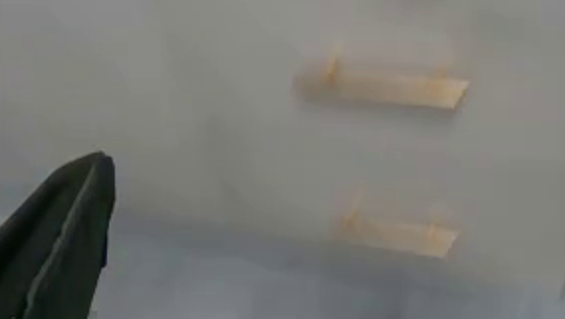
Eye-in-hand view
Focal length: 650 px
How much farther from the camera is point x=399, y=214 than the drawers located at x=439, y=163? I need it in millimetres. Digits only.
104

Estimate the distance from the camera to point x=226, y=48. I need it in millimetres. Digits only.
657

Give the depth of point x=10, y=86 relative to the camera. I need it in millimetres. Digits only.
849

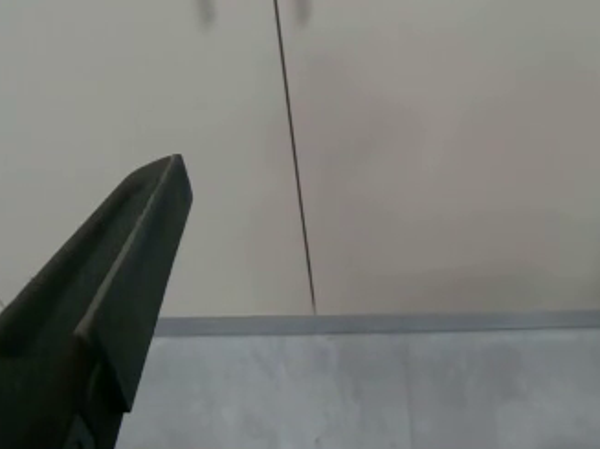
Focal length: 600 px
How much farther from the camera is point x=239, y=229 than point x=19, y=0? I need it in millimetres. Digits only.
162

Estimate the distance from the camera to the cabinet doors located at x=479, y=79. I need it in millimetres. Digits only.
526

Give the depth of point x=288, y=145 relative to the camera. I need it in millimetres. Digits only.
590

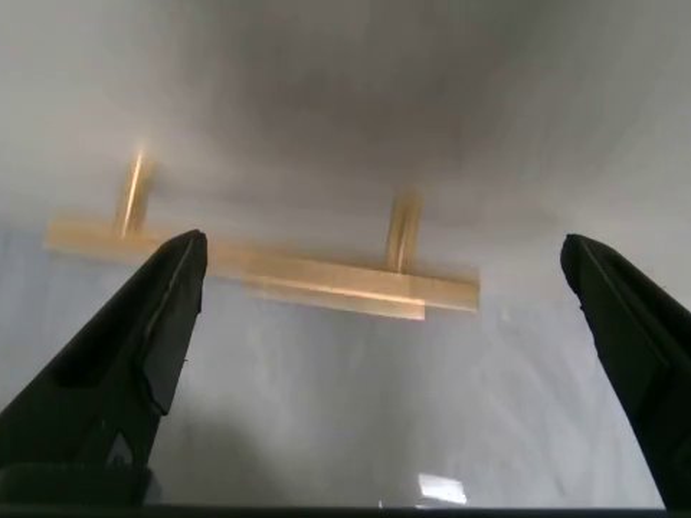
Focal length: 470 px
Estimate the distance from the camera to point x=318, y=458. I need it in millimetres. Digits only.
551

Give the depth of point x=252, y=484 relative to the camera. I need it in millimetres. Digits only.
557

